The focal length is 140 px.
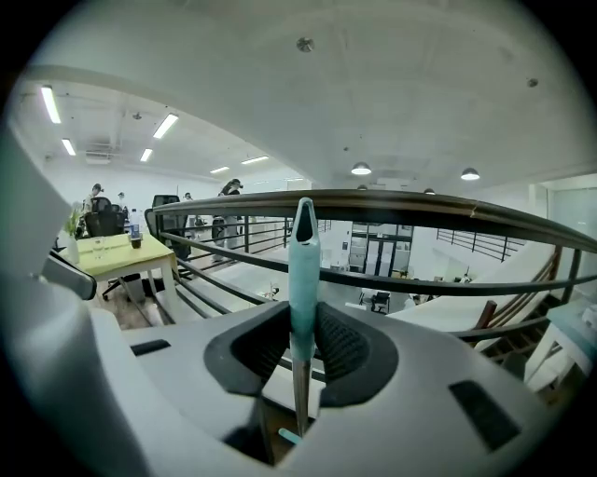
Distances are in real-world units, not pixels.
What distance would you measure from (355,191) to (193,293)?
1092 millimetres

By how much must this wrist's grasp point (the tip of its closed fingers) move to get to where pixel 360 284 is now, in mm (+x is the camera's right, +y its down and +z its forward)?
(170, 84, 253)

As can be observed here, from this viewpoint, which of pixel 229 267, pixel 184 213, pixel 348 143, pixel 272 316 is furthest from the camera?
pixel 348 143

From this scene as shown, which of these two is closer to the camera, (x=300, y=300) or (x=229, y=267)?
(x=300, y=300)

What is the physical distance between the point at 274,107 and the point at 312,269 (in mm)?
2877

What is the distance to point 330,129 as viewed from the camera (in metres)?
2.951

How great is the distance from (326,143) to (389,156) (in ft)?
6.753

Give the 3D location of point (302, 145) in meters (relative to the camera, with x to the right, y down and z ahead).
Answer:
(0.029, -2.149, 3.054)

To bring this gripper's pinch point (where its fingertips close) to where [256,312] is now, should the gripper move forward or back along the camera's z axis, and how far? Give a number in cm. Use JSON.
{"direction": "back", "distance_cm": 2.3}

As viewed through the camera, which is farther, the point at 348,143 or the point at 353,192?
the point at 348,143

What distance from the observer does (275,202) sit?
42.0 cm

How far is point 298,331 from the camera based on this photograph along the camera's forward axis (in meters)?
0.100

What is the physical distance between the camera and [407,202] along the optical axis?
28.0 cm

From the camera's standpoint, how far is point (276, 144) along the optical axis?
8.248ft

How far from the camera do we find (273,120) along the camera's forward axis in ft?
6.811

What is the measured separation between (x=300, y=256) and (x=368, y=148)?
465.9cm

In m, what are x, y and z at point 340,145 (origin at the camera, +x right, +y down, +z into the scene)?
(1.119, -2.537, 3.530)

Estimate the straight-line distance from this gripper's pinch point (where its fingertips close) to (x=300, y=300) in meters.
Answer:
0.013

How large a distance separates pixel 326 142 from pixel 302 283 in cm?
423.1

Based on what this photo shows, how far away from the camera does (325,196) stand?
358 mm

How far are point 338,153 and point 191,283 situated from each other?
184.01 inches

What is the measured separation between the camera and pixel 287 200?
1.319 ft

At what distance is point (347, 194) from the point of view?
33.6 cm

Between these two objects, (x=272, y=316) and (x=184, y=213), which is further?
(x=184, y=213)

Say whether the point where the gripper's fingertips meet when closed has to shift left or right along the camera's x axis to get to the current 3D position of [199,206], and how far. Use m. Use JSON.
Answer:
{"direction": "left", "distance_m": 0.495}

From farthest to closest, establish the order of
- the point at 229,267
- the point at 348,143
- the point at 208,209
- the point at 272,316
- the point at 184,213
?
the point at 348,143 → the point at 229,267 → the point at 184,213 → the point at 208,209 → the point at 272,316

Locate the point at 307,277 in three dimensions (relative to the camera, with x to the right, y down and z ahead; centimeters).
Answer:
(0.4, 2.9, 9.5)
